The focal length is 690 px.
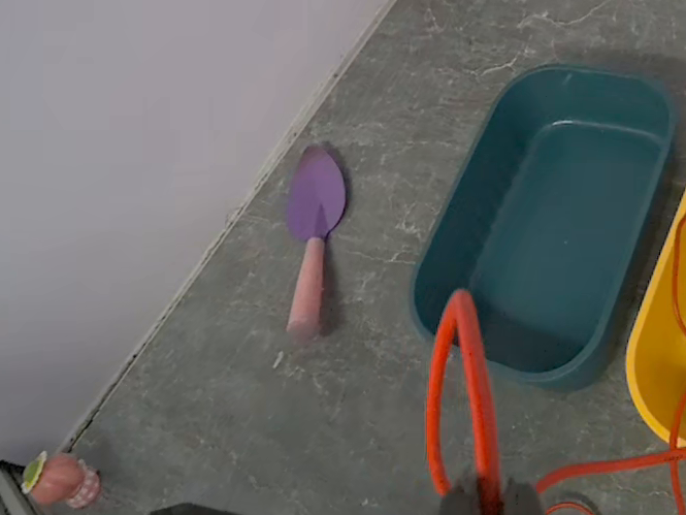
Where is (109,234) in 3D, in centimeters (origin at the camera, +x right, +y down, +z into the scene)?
(-23.1, -3.0, 78.8)

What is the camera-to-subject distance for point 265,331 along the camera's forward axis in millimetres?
711

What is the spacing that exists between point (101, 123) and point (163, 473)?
0.32 m

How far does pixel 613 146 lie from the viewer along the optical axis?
0.56 metres

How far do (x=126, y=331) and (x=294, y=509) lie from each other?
0.32m

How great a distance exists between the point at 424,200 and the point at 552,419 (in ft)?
0.78

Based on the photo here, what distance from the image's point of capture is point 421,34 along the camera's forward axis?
2.542 feet

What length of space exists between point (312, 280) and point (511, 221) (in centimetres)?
19.3

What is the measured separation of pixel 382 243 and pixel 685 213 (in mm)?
302

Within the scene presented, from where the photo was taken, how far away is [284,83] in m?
0.85

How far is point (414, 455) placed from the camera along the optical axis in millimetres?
567

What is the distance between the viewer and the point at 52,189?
28.99 inches

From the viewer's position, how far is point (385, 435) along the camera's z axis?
58.9 cm

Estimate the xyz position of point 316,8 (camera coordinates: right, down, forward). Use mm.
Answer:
(-30, -287, 840)

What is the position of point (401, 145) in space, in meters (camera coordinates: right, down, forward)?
(0.064, -0.111, 0.715)

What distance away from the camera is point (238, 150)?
2.753ft

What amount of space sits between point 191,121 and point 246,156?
0.266ft

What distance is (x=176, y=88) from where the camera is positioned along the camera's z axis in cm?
77.0
